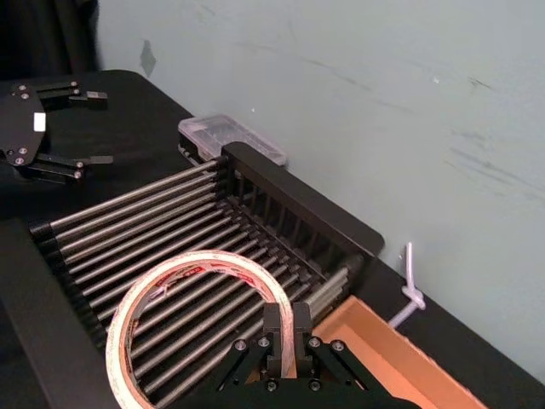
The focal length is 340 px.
The depth of the point at (x=280, y=27) is 41.0 centimetres.
The depth of the point at (x=277, y=59) is 43.3 centimetres.
The depth of the point at (x=255, y=74) is 47.3 centimetres.
